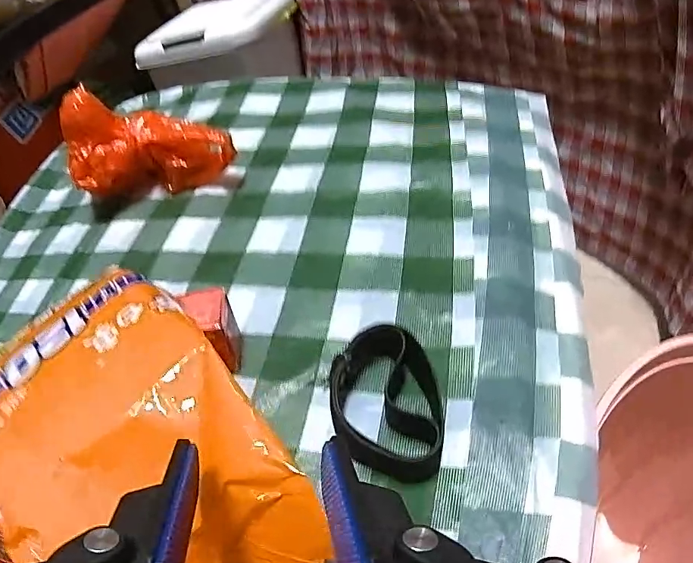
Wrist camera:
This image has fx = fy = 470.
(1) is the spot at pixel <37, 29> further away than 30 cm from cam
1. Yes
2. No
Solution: 1
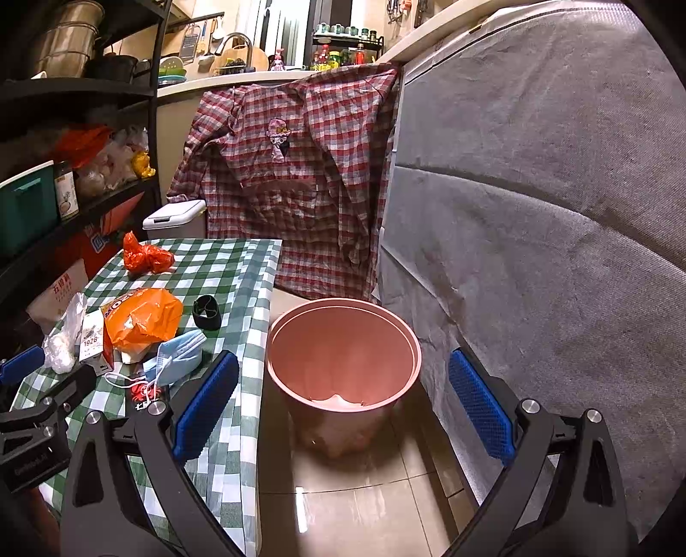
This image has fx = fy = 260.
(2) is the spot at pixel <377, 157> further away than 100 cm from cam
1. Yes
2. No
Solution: 2
